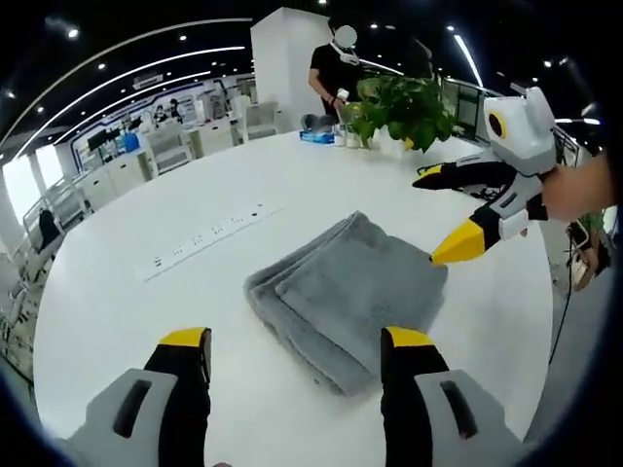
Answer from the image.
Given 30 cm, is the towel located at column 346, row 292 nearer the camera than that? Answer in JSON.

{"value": true}

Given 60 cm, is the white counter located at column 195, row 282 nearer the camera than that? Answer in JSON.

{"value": true}

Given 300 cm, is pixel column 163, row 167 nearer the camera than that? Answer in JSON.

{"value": true}

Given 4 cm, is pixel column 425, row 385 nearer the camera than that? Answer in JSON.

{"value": false}

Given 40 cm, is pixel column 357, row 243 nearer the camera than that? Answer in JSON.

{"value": true}

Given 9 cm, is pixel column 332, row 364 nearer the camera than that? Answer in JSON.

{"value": false}

